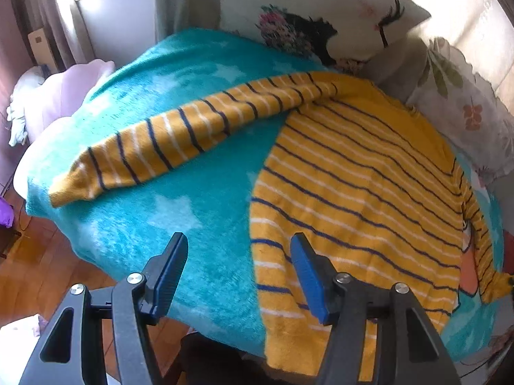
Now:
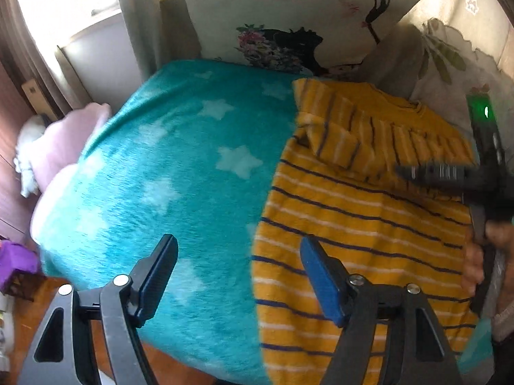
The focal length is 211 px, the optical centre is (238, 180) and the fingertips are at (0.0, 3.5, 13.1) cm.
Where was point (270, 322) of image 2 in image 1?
[265, 263]
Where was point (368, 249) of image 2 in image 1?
[356, 214]
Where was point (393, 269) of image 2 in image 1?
[377, 237]
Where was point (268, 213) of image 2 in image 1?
[269, 163]
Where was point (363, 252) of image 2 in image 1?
[351, 215]
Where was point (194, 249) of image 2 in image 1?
[193, 189]
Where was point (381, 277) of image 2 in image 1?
[366, 241]
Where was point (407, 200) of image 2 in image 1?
[393, 183]
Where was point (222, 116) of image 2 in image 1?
[233, 80]
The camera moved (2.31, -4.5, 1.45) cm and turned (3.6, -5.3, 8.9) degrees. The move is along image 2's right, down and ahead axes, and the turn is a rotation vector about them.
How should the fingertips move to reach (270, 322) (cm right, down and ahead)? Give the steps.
In image 1: (265, 263)
Lens distortion: too large to triangulate
Depth by eye ≈ 15.0 cm
Right of the camera ≈ 2.7 cm
Down from the camera ≈ 12.2 cm
From the fingertips = (right, down, depth) - fingertips = (2.7, 12.2, 15.0) - (0.0, 3.5, 13.1) = (2.7, 8.7, 1.9) cm
Between the fingers? no
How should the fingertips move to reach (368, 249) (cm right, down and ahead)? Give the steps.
In image 1: (356, 214)
Lens distortion: too large to triangulate
Depth by eye ≈ 18.7 cm
Right of the camera ≈ 13.9 cm
Down from the camera ≈ 7.5 cm
From the fingertips = (right, down, depth) - fingertips = (13.9, 7.5, 18.7) - (0.0, 3.5, 13.1) = (13.9, 4.0, 5.6) cm
Between the fingers? no
